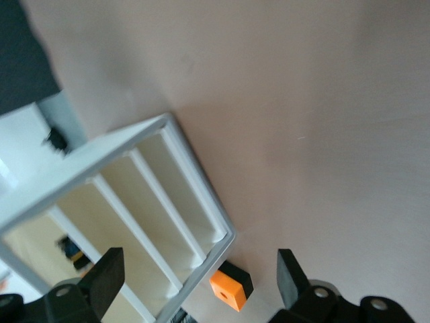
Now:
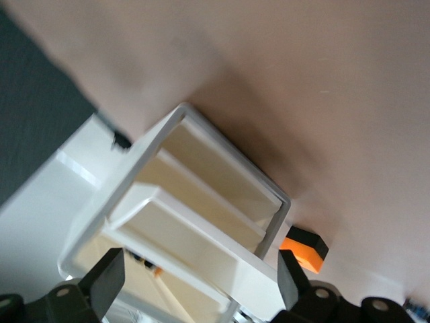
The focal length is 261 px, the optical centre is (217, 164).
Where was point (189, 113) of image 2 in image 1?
[170, 125]
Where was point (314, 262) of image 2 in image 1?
[239, 299]
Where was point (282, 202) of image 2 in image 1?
[227, 232]
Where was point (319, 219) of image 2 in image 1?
[255, 255]
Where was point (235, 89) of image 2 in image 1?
[224, 115]
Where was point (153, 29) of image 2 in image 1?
[168, 41]
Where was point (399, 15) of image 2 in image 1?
[370, 97]
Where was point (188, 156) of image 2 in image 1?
[154, 164]
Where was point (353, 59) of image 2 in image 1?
[330, 118]
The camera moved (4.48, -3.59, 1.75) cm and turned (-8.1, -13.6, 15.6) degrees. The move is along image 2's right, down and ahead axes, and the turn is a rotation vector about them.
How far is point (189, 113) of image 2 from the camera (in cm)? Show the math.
Same point in image 1: (170, 125)
Lens distortion: small
With the camera's turn undone = (170, 125) rotated by (8.1, 13.6, -15.6) degrees = (217, 94)
Shift in x = 217 - 189 = 28 px
Pixels from centre = 217 - 217 = 0 px
Depth = (focal length · move right - pixels from centre · move ahead) / shift = (261 · 4.48 - 0 · 1.75) / 28 = (1169.28 - 0) / 28 = 1169.28 / 28 = 41.8 cm
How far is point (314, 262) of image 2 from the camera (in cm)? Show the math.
Same point in image 1: (239, 299)
Lens distortion: small
With the camera's turn undone = (239, 299) rotated by (8.1, 13.6, -15.6) degrees = (332, 243)
Shift in y = 243 - 262 = -19 px
Pixels from centre = 243 - 164 = 79 px
Depth = (focal length · move down - pixels from centre · move ahead) / shift = (261 · (-3.59) - 79 · 1.75) / (-19) = (-936.99 - 138.25) / (-19) = -1075.24 / (-19) = 56.6 cm
